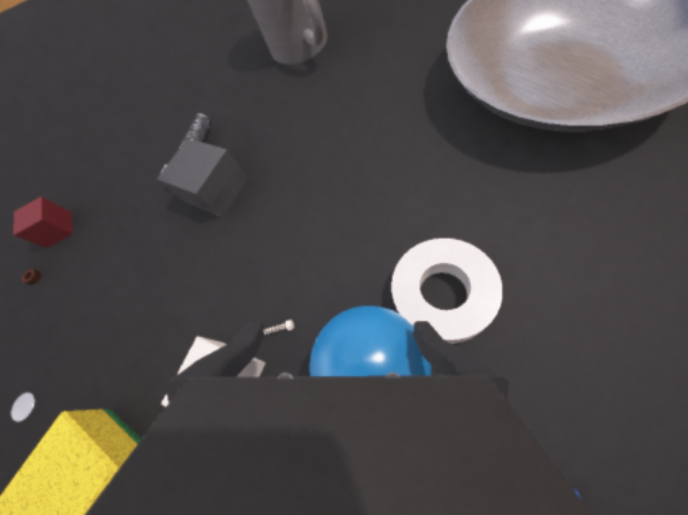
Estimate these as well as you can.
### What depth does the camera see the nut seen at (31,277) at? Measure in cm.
30.5 cm or so.

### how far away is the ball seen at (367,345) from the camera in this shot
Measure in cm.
It's 15.3 cm away.

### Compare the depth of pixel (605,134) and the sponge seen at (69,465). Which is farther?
Pixel (605,134) is the farther one.

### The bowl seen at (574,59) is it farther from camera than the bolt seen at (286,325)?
yes

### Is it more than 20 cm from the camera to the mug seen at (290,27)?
yes

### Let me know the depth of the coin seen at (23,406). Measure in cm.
Roughly 25.7 cm from the viewpoint.

